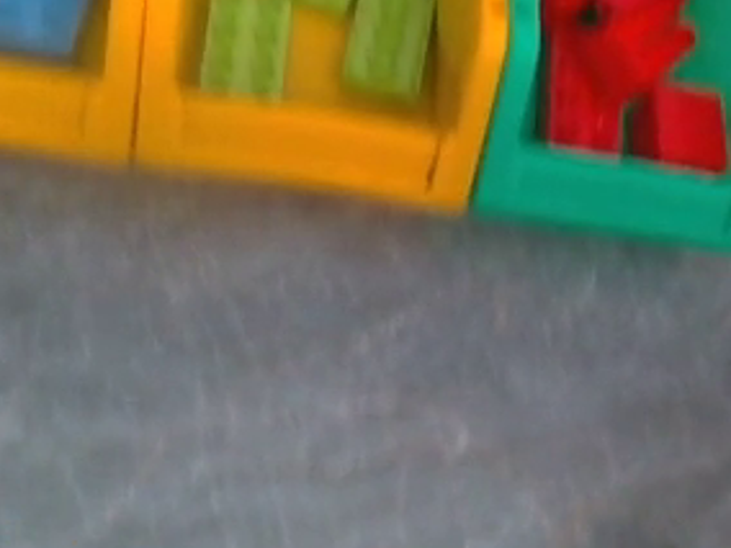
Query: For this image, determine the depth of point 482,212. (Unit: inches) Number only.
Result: 15.1
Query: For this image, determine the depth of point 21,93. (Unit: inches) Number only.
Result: 14.0
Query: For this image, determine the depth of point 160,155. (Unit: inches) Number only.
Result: 14.4
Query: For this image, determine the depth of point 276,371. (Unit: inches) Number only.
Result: 14.8
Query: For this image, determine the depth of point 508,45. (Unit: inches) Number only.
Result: 14.0
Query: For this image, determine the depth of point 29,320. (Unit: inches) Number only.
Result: 14.6
